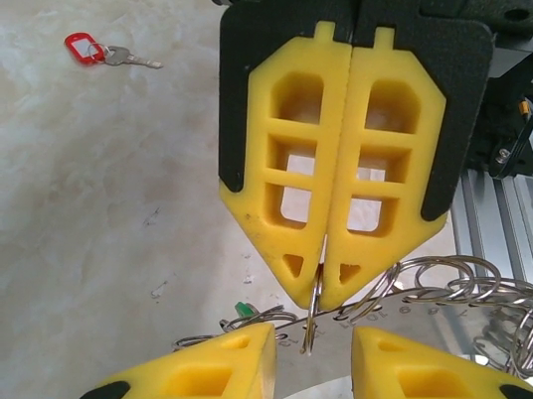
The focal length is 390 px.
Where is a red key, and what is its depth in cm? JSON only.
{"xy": [85, 49], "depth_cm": 34.3}
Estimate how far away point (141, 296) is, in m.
0.232
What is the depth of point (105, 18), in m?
0.376
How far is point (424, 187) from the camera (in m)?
0.082
